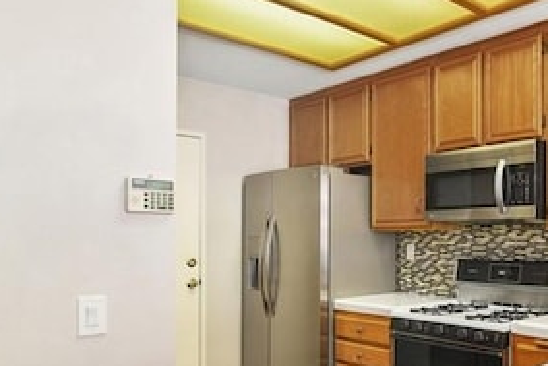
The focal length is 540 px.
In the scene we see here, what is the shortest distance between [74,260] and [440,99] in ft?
7.26

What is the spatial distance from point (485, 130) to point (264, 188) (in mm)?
1684

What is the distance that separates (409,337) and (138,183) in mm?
1651

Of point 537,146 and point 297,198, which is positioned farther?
point 297,198

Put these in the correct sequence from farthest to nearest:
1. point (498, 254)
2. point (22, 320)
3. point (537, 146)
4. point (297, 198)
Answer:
point (297, 198) → point (498, 254) → point (537, 146) → point (22, 320)

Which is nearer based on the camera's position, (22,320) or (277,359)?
(22,320)

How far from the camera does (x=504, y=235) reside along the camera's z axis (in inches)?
123

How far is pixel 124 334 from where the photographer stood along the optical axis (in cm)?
202

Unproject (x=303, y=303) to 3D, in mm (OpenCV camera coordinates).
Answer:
(208, 791, 3578)

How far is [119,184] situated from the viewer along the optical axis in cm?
205

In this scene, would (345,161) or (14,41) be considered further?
(345,161)

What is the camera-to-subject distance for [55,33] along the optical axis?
2.00 metres

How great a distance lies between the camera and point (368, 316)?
319cm

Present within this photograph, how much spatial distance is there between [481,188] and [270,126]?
6.55ft

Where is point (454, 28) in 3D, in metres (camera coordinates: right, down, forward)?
(0.97, -0.83, 2.85)

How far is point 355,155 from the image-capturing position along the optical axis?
3.84 meters

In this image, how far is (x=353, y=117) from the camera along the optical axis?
12.8 ft

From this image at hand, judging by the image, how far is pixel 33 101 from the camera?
1.94 m

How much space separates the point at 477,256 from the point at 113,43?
7.76ft

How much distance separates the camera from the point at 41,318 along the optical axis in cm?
189

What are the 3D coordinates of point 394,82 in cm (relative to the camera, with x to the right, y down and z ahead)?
(81, -66, 358)

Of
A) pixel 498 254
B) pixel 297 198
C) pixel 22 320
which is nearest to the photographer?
pixel 22 320

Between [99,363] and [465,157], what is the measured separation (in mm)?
2101
